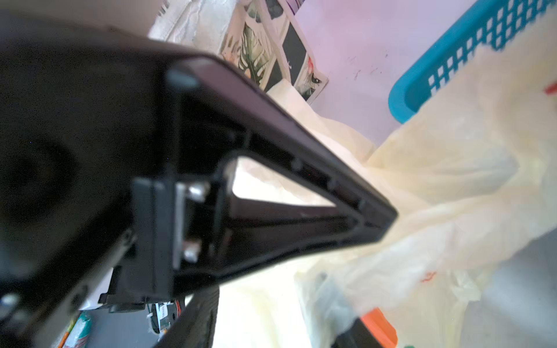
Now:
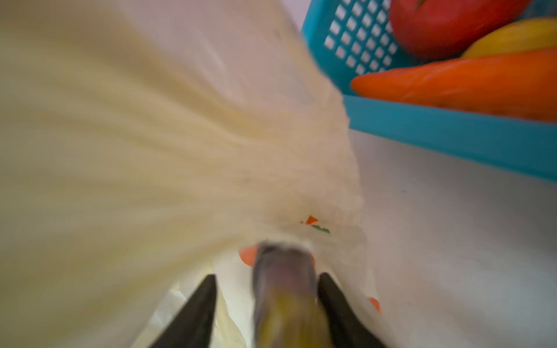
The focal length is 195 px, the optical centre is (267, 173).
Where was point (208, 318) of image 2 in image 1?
on the gripper
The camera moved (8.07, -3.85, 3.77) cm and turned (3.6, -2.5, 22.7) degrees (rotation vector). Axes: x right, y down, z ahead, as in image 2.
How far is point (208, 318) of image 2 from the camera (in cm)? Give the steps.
Match in image 1: it moves with the camera, so can't triangulate
Estimated depth: about 8.0 cm
